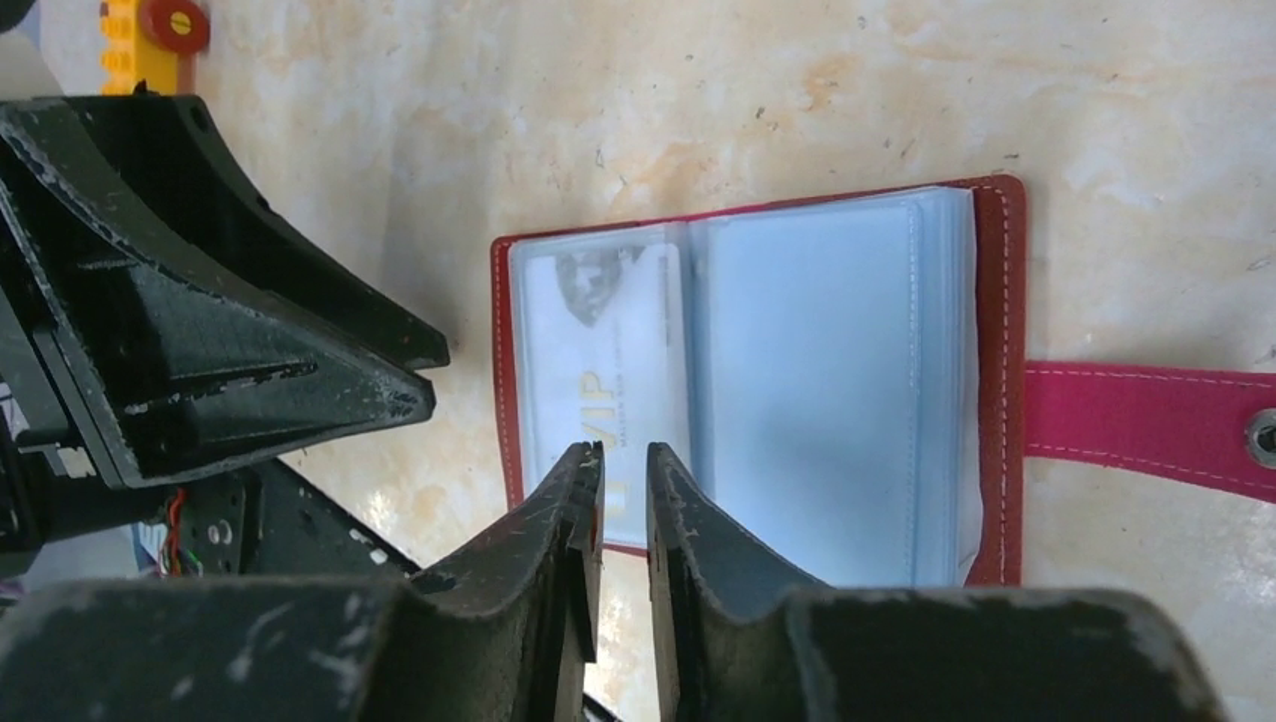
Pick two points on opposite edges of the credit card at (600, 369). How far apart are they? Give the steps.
True size ≈ 9.5 cm
Endpoints: (593, 240), (611, 543)
Apparent size = sqrt((611 - 593)^2 + (543 - 240)^2) = 304 px
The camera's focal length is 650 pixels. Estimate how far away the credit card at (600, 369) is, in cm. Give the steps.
Depth = focal length * true size / apparent size = 650 * 9.5 / 304 = 20.3 cm
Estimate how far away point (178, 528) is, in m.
0.375
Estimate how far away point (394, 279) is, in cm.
26.5
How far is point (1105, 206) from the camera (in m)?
0.135
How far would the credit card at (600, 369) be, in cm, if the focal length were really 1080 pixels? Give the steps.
Depth = focal length * true size / apparent size = 1080 * 9.5 / 304 = 33.8 cm
